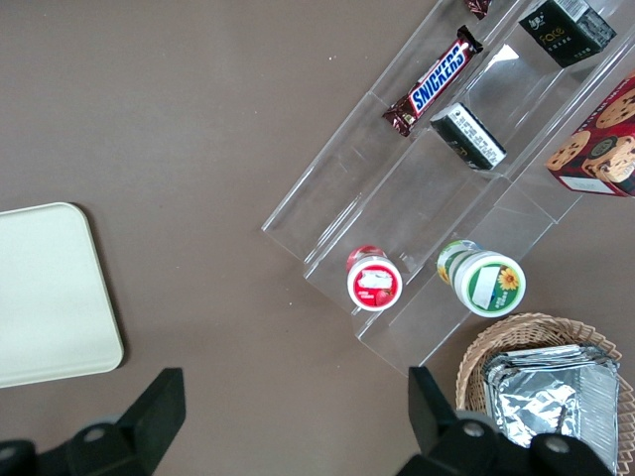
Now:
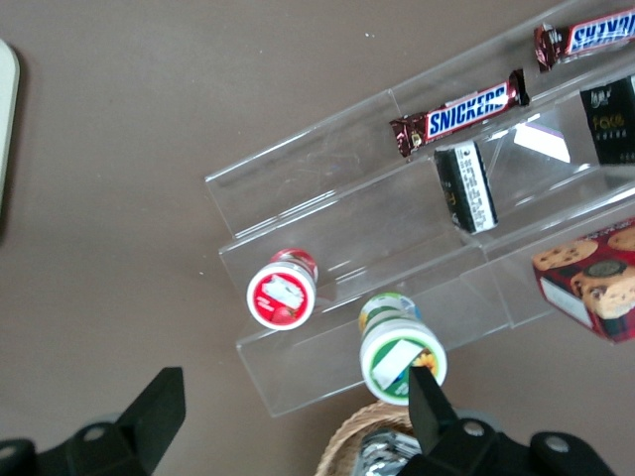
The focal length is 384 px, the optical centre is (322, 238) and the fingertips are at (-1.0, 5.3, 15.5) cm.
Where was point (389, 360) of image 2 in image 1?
[480, 286]
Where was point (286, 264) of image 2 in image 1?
[366, 259]
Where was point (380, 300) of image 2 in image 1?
[448, 251]
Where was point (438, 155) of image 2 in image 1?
[435, 124]
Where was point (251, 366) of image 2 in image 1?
[374, 347]
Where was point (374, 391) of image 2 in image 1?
[480, 313]
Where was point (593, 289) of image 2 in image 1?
[601, 165]
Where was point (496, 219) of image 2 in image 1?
[503, 149]
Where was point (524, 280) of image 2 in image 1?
[547, 183]
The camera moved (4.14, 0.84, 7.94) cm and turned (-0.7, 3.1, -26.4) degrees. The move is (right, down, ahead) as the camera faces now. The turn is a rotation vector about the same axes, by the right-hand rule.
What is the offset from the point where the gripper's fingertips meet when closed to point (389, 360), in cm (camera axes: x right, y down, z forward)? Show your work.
Match in image 1: (480, 286)
Lens distortion: small
Corrected for the turn = (480, 286) rotated by (0.7, -3.1, 26.4) degrees = (421, 340)
Parallax in x = 421 - 389 = 32 px
Pixels from centre = 421 - 322 = 99 px
Depth = (focal length * move right - pixels from centre * move ahead) / parallax = (384 * 4.14 - 99 * 7.94) / 32 = (1589.76 - 786.06) / 32 = 803.7 / 32 = 25.1 cm
Right of the camera = (x - centre x) * depth / focal length = (389 - 322) * 25.1 / 384 = 4.4 cm
Down from the camera = (y - centre y) * depth / focal length = (360 - 238) * 25.1 / 384 = 8.0 cm
Offset = (right, down, depth) - fingertips = (4.4, 8.0, 25.1) - (-1.0, 5.3, 15.5) = (5.4, 2.7, 9.6) cm
Is that point where the fingertips would close? no
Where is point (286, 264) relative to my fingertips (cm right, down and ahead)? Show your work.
Match in image 1: (366, 259)
Lens distortion: small
Corrected for the turn = (366, 259) rotated by (0.7, -3.1, 26.4) degrees = (333, 267)
Parallax in x = 333 - 286 = 47 px
Pixels from centre = 333 - 322 = 11 px
Depth = (focal length * move right - pixels from centre * move ahead) / parallax = (384 * 4.14 - 11 * 7.94) / 47 = (1589.76 - 87.34) / 47 = 1502.42 / 47 = 32.0 cm
Right of the camera = (x - centre x) * depth / focal length = (286 - 322) * 32.0 / 384 = -3.0 cm
Down from the camera = (y - centre y) * depth / focal length = (264 - 238) * 32.0 / 384 = 2.2 cm
Offset = (right, down, depth) - fingertips = (-3.0, 2.2, 32.0) - (-1.0, 5.3, 15.5) = (-2.0, -3.1, 16.5) cm
Is that point where the fingertips would close? no
